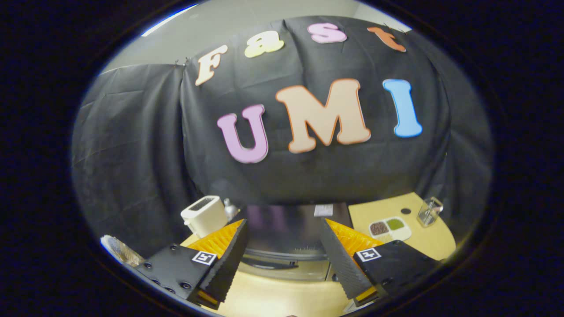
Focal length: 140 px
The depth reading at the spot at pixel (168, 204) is 61 cm.
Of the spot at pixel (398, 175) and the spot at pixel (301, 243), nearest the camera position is the spot at pixel (301, 243).
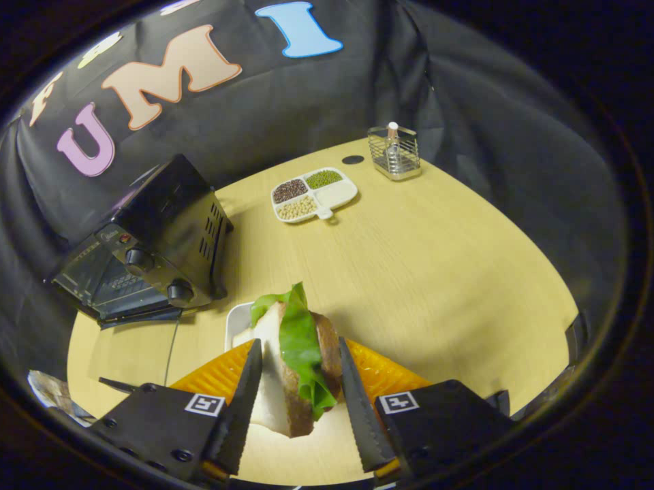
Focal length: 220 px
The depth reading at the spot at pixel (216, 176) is 59 cm.
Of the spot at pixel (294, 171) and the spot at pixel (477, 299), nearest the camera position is the spot at pixel (477, 299).
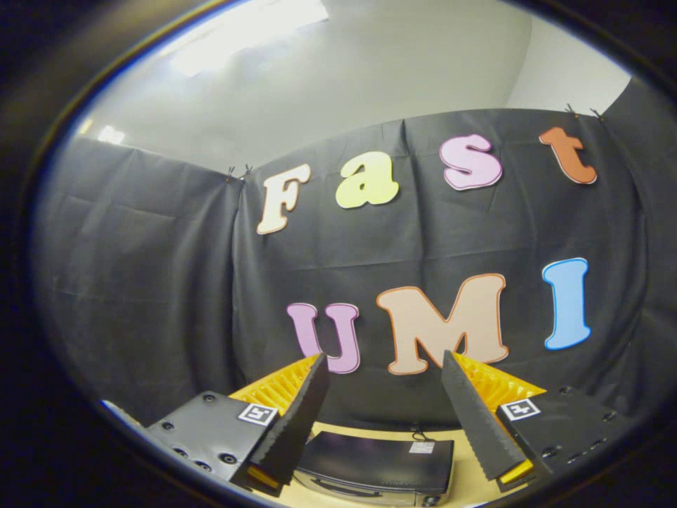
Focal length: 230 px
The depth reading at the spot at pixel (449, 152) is 65 cm.
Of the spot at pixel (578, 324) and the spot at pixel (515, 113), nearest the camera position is the spot at pixel (578, 324).
